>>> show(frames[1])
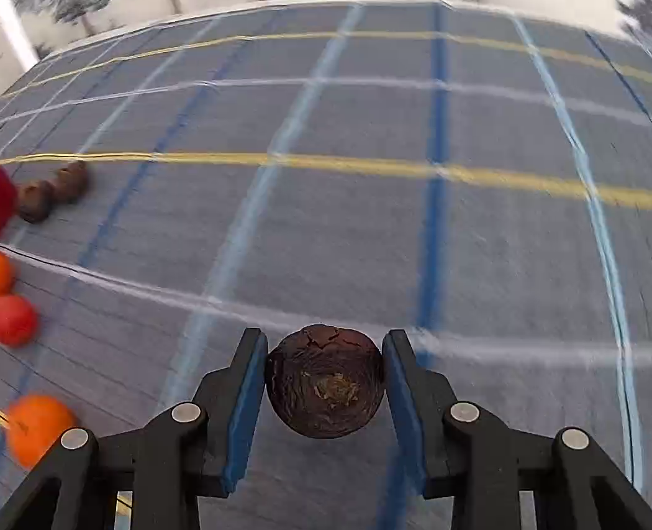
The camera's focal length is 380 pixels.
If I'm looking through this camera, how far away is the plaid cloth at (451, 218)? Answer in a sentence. It's about 19.6 centimetres away.
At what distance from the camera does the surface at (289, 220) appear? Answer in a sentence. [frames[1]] The surface at (289, 220) sits about 21.0 centimetres away.
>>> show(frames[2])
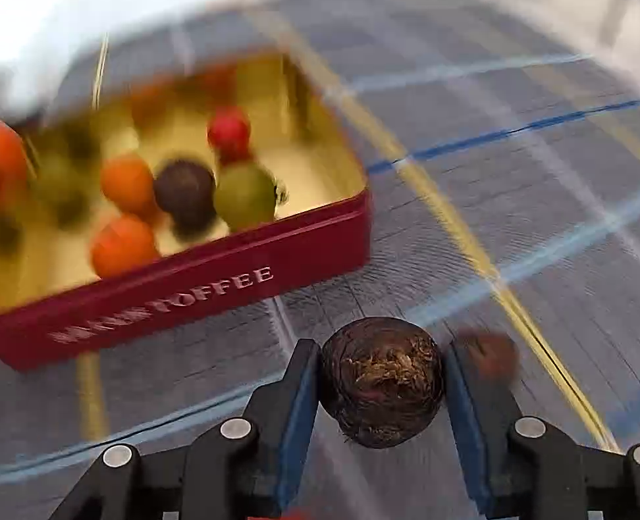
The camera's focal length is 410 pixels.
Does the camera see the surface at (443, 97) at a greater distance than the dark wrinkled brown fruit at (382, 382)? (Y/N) Y
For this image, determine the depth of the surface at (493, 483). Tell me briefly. Somewhere near 6.1 centimetres.
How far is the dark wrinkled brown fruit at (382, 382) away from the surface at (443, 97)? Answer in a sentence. I get 28.6 centimetres.
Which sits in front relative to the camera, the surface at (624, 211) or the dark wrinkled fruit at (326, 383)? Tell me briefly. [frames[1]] The dark wrinkled fruit at (326, 383).
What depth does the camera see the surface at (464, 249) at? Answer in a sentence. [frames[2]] Its depth is about 21.6 centimetres.
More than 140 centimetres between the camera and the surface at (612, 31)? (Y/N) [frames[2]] N
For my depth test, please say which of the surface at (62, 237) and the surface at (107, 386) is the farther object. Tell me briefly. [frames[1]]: The surface at (62, 237).
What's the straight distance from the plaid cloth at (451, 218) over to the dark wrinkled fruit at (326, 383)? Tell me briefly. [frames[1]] Approximately 12.5 centimetres.
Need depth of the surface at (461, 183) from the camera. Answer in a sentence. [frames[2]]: The camera is 24.6 centimetres from the surface at (461, 183).
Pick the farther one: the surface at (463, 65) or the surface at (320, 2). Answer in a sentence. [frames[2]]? The surface at (320, 2) is deeper.
